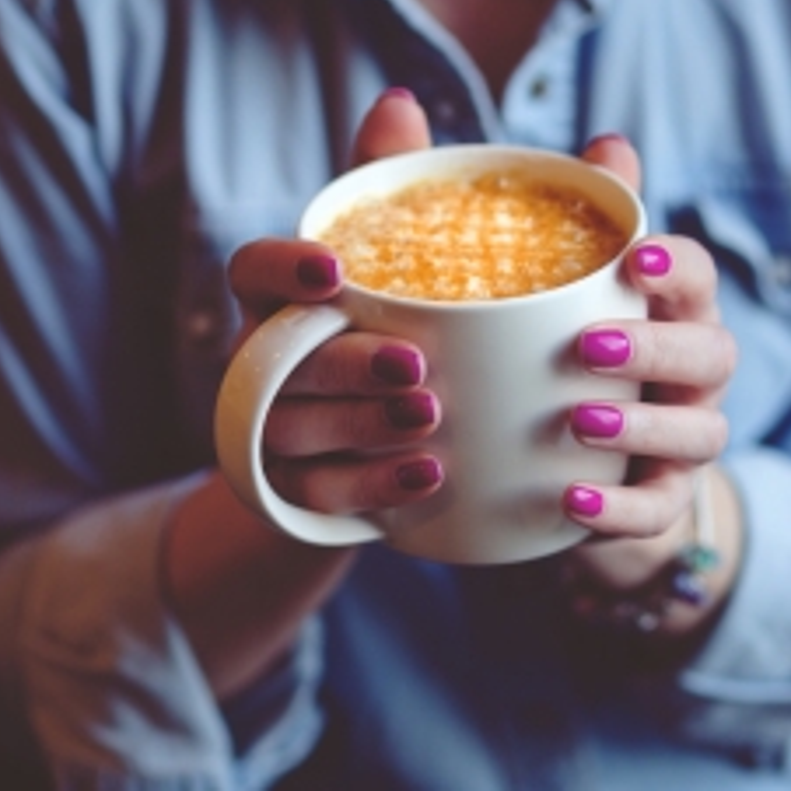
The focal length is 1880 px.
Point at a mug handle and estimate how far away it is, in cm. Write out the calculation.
Location: (253, 411)
Opposite edges: (267, 320), (288, 533)
Size in the image = √((288 − 267)² + (533 − 320)²) = 214 px
Physical size ≈ 5.2 cm
Depth = focal length × physical size ÷ size in the image = 1880 × 5.2 ÷ 214 = 45.7 cm
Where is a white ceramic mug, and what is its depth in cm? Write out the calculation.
Location: (467, 376)
Opposite edges: (316, 540), (624, 187)
Size in the image = √((624 − 316)² + (540 − 187)²) = 468 px
Physical size ≈ 11.7 cm
Depth = focal length × physical size ÷ size in the image = 1880 × 11.7 ÷ 468 = 47.0 cm
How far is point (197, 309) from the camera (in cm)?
66.3
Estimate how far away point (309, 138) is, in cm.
66.1
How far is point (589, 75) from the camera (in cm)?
67.3
